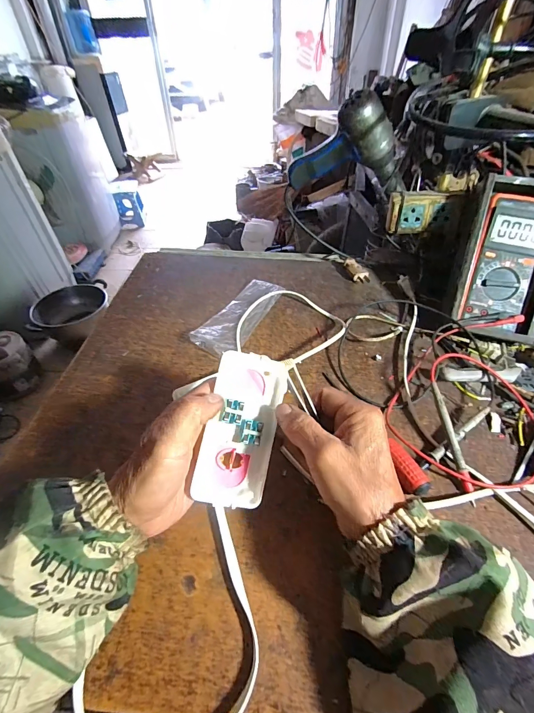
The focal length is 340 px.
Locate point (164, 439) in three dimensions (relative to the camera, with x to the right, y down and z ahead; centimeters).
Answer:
(-7.0, 5.7, 23.4)

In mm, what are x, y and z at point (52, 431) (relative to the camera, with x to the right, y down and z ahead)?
(-230, 80, 364)

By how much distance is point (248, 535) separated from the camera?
29.9 centimetres

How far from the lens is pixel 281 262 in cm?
62.6

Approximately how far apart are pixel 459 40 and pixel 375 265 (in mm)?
332

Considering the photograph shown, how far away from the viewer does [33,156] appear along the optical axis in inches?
64.53

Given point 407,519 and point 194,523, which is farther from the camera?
point 194,523

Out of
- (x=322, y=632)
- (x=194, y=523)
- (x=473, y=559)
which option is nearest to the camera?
(x=473, y=559)

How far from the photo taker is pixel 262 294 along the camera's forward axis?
0.544m

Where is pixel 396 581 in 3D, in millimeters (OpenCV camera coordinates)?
(78, 136, 204)

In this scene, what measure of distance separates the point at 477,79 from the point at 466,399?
1.334 feet

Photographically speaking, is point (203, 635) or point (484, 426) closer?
point (203, 635)

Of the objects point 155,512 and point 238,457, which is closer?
point 155,512

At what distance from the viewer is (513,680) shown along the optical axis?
0.177 metres

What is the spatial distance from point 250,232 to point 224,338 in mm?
1568

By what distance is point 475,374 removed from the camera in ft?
1.364

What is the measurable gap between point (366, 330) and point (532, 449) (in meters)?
0.236

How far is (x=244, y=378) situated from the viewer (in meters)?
0.301

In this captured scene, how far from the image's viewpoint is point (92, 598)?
8.25 inches

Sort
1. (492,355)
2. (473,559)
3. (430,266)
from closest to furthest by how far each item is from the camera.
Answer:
1. (473,559)
2. (492,355)
3. (430,266)

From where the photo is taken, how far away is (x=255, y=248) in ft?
6.201

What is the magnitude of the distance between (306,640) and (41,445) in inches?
12.20

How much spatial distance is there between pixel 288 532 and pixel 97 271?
2124 mm
